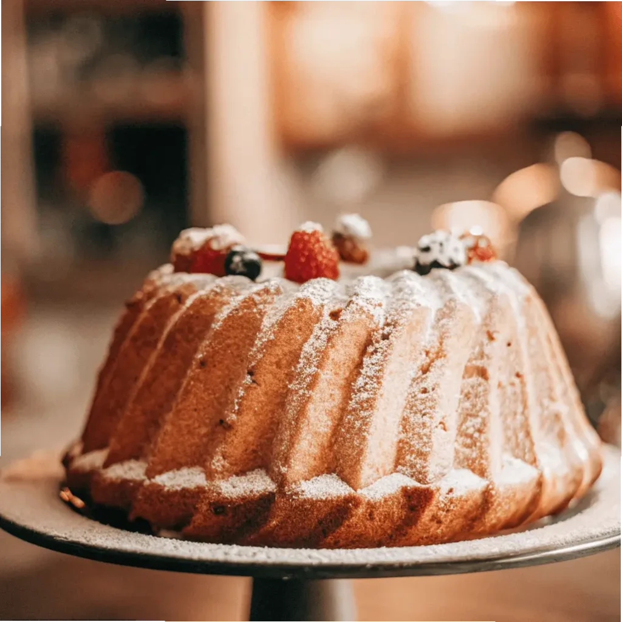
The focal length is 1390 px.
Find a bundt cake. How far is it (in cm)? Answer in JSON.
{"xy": [333, 406], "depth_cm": 61.7}
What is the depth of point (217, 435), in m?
0.63
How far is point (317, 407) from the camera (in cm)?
61.1
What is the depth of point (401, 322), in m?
0.62
